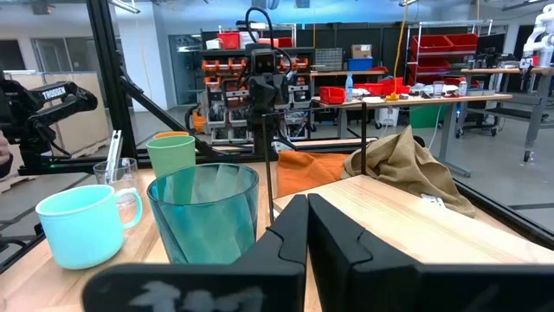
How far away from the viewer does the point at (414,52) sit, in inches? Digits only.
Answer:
190.1
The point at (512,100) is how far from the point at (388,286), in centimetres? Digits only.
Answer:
409.7
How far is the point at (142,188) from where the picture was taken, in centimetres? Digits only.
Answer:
62.2
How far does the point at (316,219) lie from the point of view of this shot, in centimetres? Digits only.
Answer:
8.4
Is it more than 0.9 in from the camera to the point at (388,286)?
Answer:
Yep
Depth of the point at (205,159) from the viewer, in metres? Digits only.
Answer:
0.757
